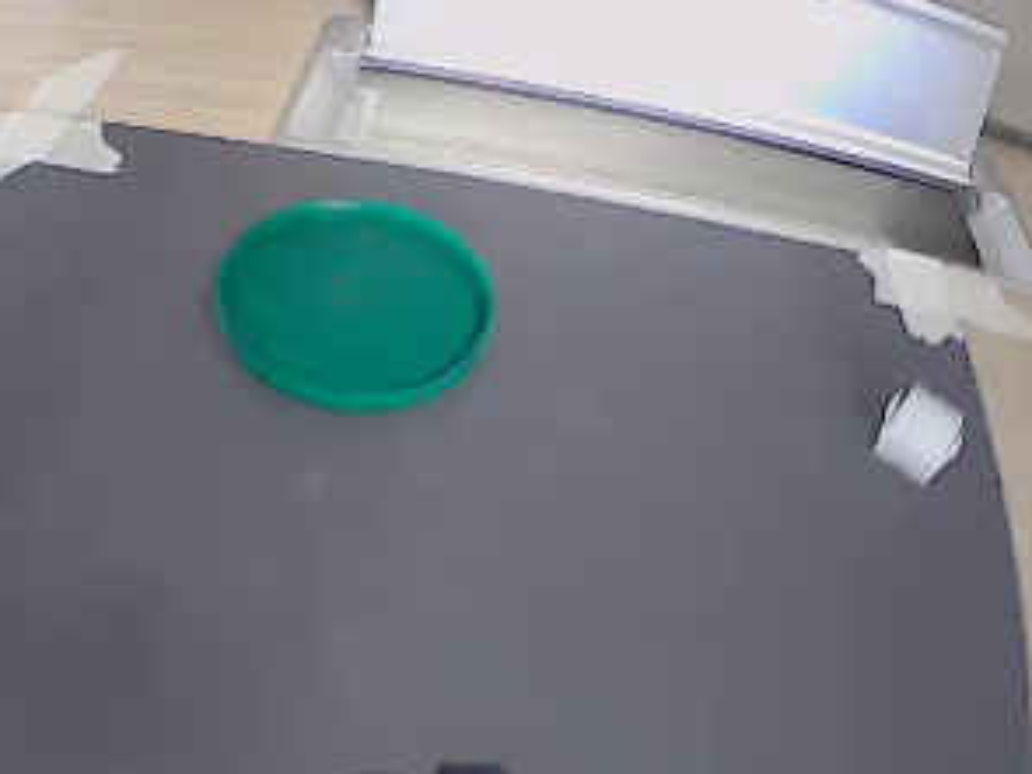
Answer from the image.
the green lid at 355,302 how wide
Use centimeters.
9

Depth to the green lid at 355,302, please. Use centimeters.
31

